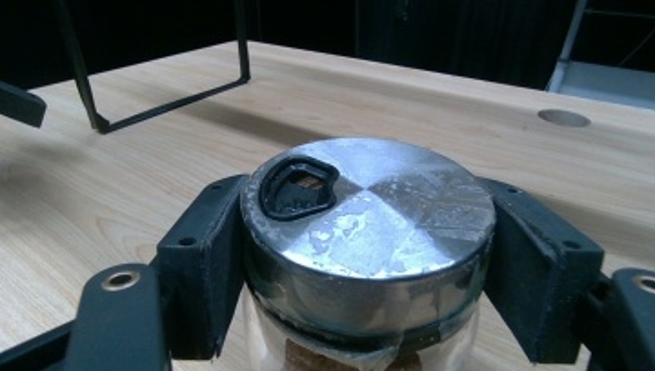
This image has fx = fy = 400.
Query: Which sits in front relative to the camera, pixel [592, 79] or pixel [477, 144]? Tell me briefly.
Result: pixel [477, 144]
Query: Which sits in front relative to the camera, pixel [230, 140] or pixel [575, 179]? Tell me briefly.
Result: pixel [575, 179]
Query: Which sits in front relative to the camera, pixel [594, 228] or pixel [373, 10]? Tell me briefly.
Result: pixel [594, 228]
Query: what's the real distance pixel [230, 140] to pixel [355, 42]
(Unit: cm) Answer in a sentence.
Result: My estimate is 121.8 cm.
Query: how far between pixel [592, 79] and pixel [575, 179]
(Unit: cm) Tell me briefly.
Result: Straight line: 156.4 cm.
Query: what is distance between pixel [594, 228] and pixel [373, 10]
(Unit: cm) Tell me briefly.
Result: Approximately 137.2 cm.
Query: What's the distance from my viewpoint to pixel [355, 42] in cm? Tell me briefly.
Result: About 145.3 cm from the camera.
